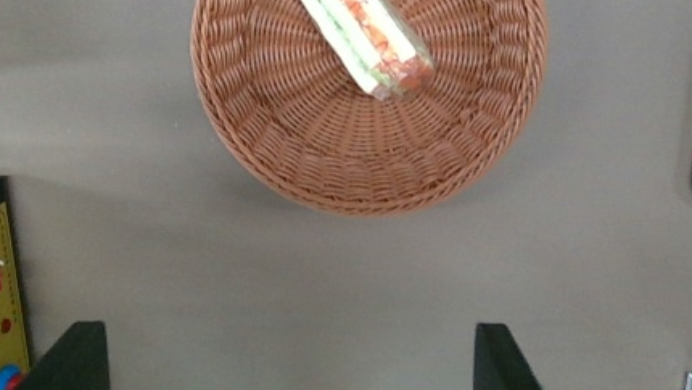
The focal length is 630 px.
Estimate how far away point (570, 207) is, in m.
0.611
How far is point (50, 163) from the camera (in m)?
0.605
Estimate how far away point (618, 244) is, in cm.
62.0
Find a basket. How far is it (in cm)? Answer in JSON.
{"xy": [343, 152], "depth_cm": 58.3}
